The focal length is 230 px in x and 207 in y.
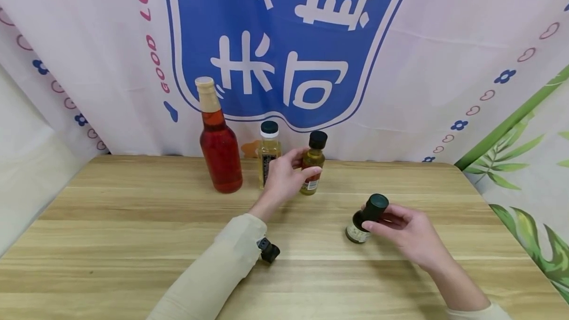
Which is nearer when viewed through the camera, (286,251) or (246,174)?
(286,251)

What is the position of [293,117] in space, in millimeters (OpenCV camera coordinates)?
(21, -105, 504)

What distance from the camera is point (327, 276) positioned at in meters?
0.404

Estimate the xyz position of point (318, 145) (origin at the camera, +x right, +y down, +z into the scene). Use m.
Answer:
(0.065, -0.031, 0.435)

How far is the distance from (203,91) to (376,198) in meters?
0.338

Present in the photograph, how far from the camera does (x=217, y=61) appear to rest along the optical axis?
16.13 inches

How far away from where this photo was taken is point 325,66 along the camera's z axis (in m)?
0.410

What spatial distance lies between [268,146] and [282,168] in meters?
0.063

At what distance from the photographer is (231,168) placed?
0.484 metres

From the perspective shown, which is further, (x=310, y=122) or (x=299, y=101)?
(x=310, y=122)

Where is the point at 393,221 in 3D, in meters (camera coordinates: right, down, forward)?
(0.204, 0.128, 0.417)

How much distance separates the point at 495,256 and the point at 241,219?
514 millimetres

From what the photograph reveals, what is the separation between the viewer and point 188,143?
0.585 metres

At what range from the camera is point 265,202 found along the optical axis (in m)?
0.388

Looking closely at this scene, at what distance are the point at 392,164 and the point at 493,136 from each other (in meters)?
0.259

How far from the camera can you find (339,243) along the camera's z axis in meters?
0.456

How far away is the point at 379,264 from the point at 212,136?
0.414m

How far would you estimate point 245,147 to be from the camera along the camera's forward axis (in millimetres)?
602

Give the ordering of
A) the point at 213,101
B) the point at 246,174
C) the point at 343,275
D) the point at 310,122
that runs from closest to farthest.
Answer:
the point at 213,101, the point at 343,275, the point at 310,122, the point at 246,174

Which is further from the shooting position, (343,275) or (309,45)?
(343,275)

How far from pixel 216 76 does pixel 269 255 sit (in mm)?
376

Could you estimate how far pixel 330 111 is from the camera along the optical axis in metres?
0.497

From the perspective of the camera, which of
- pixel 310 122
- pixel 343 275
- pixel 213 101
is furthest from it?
pixel 310 122
